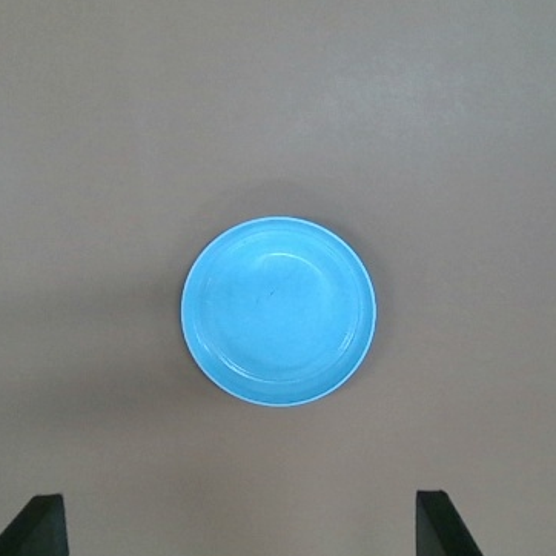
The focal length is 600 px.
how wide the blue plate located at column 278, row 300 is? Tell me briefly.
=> 19.7 cm or so.
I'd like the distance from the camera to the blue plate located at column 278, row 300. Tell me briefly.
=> About 62.3 cm from the camera.
